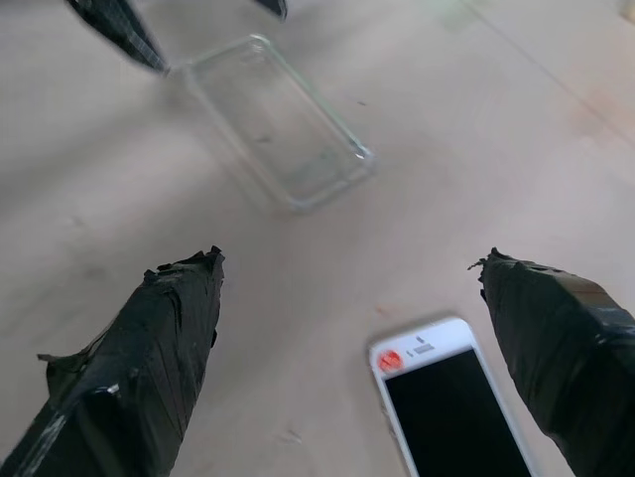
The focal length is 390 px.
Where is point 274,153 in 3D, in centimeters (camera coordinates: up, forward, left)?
(4.8, 22.5, 2.2)

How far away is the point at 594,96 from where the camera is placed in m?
0.275

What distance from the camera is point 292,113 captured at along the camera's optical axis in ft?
0.782

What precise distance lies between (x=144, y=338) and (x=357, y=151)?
19.0cm

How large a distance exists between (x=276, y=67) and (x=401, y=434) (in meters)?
0.223

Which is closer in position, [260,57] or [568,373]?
[568,373]

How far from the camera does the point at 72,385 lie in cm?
5.8

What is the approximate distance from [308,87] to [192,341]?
205 millimetres

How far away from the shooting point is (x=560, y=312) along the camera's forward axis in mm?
70

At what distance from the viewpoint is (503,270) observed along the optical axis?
91 millimetres

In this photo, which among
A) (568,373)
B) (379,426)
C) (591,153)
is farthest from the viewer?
(591,153)

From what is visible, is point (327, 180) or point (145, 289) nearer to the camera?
point (145, 289)

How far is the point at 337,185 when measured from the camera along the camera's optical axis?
22.2 centimetres

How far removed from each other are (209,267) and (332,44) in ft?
0.736

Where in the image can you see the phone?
[445, 397]

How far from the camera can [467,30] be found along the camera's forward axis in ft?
0.936

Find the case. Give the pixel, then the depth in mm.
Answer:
(272, 119), 235 mm

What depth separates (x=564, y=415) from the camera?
0.227 feet

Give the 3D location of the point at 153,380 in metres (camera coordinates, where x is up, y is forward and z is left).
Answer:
(-0.023, 0.063, 0.026)
